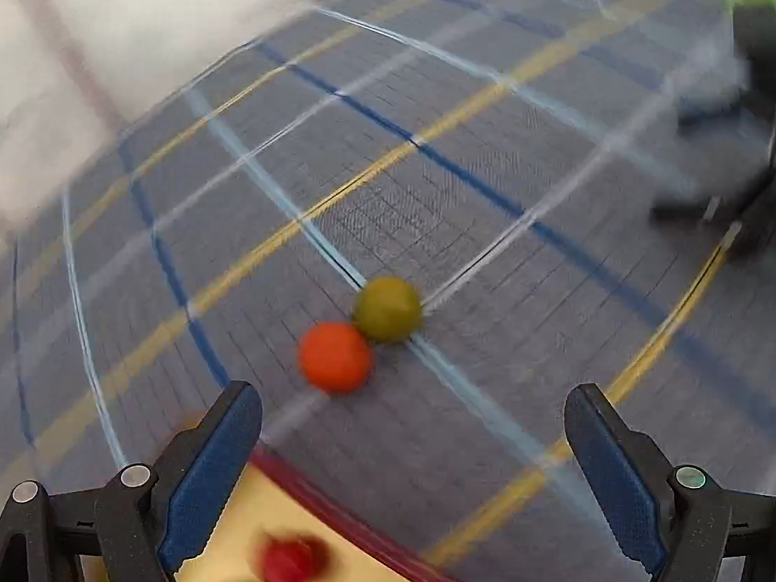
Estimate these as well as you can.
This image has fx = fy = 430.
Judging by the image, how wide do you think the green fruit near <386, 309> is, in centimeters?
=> Around 3.7 cm
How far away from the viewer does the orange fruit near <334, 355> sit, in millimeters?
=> Around 213 mm
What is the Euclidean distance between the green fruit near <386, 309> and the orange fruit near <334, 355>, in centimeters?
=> Around 3.6 cm
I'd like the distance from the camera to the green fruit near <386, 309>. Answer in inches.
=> Around 8.7 in
